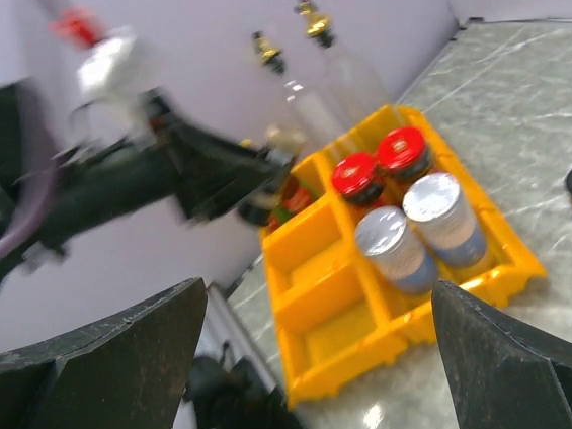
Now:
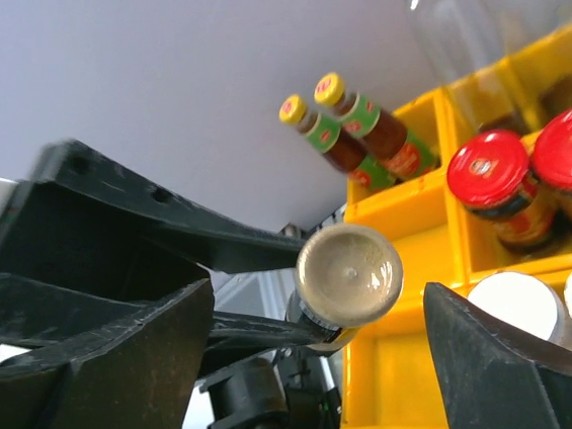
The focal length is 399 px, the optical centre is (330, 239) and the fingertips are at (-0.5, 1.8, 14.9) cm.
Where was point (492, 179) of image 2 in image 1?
[357, 175]
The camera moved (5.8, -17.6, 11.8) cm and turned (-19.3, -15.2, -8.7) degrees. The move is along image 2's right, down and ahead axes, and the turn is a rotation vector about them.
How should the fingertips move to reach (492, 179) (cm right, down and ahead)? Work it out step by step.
Match in image 1: (357, 175)
Lens distortion: small
With the camera's turn undone = (357, 175) rotated by (19.3, 15.2, 8.7) degrees = (502, 29)
Shift in y = 29 - 179 = -150 px
Pixels from centre = 29 - 239 = -210 px
Depth = (focal length * move down - pixels from centre * move ahead) / shift = (399 * (-17.6) - (-210) * 11.8) / (-150) = (-7022.4 - (-2478)) / (-150) = -4544.4 / (-150) = 30.3 cm
Right of the camera = (x - centre x) * depth / focal length = (492 - 330) * 30.3 / 399 = 12.3 cm
Down from the camera = (y - centre y) * depth / focal length = (179 - 239) * 30.3 / 399 = -4.6 cm
From the fingertips = (right, down, depth) - fingertips = (12.3, -4.6, 30.3) - (-0.5, 1.8, 14.9) = (12.8, -6.4, 15.4) cm
Between the fingers? no
